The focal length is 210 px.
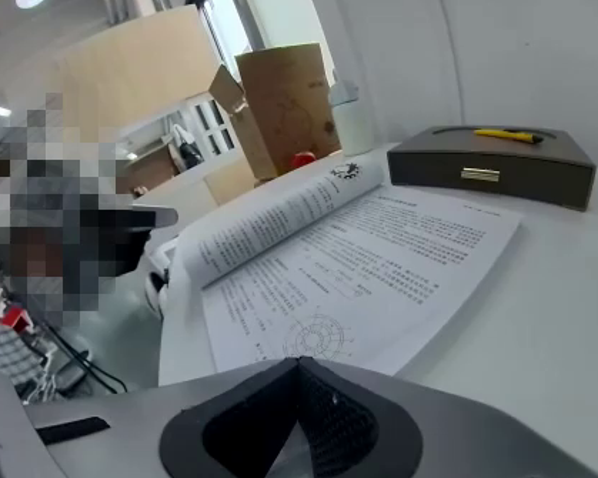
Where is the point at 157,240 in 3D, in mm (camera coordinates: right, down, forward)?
(-917, 0, 1249)

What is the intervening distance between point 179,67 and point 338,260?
62.94 inches

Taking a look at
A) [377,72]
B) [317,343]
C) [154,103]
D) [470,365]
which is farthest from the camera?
[154,103]

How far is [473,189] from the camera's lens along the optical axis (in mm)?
198

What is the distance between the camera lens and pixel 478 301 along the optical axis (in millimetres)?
100

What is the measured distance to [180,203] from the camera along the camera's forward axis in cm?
130.8

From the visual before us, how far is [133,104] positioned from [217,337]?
1.507 m

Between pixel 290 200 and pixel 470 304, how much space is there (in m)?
0.190

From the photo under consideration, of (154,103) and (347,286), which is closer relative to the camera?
(347,286)

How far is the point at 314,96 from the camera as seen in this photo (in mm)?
721

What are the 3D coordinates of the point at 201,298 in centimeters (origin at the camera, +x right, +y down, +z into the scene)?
(-9.5, 5.8, 19.4)

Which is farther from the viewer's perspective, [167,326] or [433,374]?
[167,326]

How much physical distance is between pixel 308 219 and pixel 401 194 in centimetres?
11.4

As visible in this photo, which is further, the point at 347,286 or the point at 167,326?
the point at 167,326

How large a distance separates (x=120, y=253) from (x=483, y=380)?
360 millimetres

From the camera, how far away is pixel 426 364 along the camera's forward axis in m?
0.086

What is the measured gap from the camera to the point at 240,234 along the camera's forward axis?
213mm

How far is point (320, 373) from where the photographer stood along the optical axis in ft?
0.284

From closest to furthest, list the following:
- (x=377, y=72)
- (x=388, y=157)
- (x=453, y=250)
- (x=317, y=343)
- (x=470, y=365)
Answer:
1. (x=470, y=365)
2. (x=317, y=343)
3. (x=453, y=250)
4. (x=388, y=157)
5. (x=377, y=72)

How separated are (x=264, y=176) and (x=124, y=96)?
1065 mm

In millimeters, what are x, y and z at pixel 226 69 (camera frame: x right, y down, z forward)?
(-223, -528, 555)

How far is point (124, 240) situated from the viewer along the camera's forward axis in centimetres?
23.3

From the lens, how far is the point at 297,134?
730 millimetres
